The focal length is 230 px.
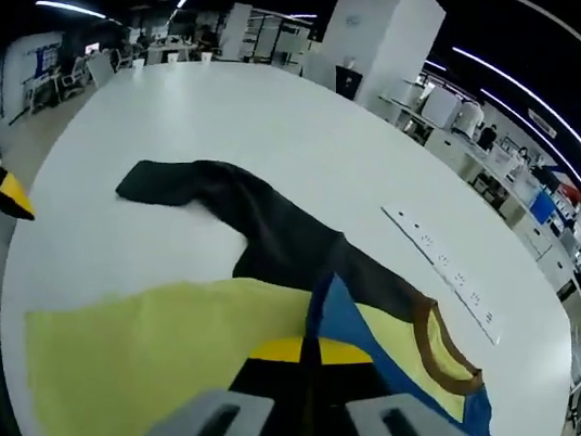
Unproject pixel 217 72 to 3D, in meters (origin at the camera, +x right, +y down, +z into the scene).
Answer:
(-0.373, -0.729, 0.929)

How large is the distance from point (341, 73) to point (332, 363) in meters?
2.660

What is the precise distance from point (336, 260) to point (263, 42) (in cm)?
647.5

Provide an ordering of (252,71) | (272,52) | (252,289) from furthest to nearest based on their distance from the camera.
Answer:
(272,52)
(252,71)
(252,289)

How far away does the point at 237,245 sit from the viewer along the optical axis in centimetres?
22.7

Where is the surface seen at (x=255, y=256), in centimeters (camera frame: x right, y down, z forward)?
(-3.4, 3.7, 21.9)

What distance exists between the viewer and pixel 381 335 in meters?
0.183

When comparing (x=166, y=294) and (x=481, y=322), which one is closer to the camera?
(x=166, y=294)

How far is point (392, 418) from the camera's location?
4.0 centimetres

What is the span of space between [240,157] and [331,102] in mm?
690

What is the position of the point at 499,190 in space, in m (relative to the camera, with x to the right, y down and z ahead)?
(3.884, -0.603, 2.929)

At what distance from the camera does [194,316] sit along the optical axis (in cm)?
16.1

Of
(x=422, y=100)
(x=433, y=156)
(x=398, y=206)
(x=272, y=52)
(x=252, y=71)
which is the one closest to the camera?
(x=398, y=206)

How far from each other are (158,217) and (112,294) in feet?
0.336

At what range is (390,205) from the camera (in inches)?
14.27

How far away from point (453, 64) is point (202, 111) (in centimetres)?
674.8

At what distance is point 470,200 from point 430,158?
0.227 meters

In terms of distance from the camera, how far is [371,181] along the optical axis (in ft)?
1.334

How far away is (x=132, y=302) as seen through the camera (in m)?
0.151

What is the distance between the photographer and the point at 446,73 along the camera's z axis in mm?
4117

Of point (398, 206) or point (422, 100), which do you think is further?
point (422, 100)

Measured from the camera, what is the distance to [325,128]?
56.7 centimetres
